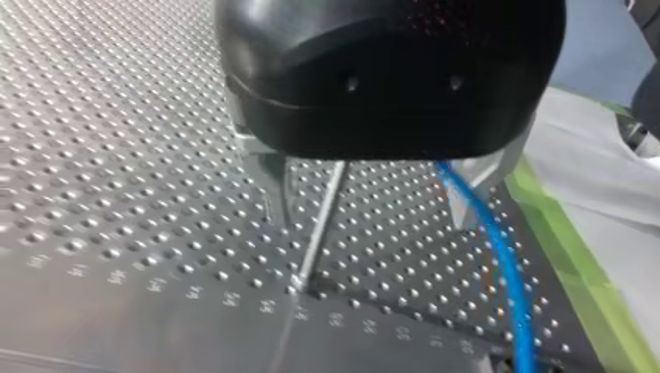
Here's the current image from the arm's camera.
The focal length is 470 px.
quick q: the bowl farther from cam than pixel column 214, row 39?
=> No bowl in view, so I can't say.
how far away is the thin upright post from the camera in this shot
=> 25.7 cm.
